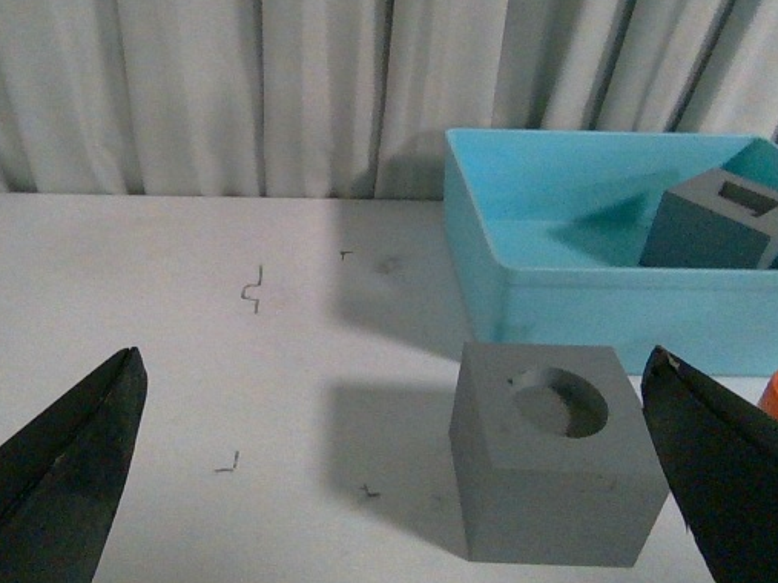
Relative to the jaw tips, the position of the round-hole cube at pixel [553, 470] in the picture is lower.
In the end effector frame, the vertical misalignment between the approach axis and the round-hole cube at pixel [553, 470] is 0.18m down.
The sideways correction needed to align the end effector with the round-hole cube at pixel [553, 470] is 0.10m right.
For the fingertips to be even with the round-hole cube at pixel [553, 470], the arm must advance 0.11m.
